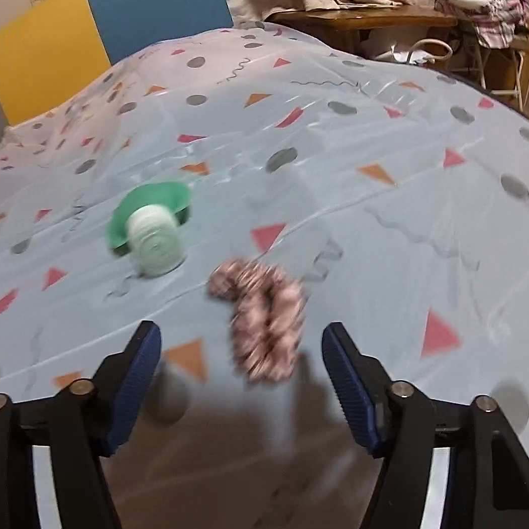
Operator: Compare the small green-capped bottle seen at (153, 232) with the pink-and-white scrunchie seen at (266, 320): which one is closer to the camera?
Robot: The pink-and-white scrunchie
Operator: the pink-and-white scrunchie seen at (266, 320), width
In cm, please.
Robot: 4.1 cm
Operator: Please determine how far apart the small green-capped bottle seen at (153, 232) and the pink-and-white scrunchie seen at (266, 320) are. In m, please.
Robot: 0.095 m
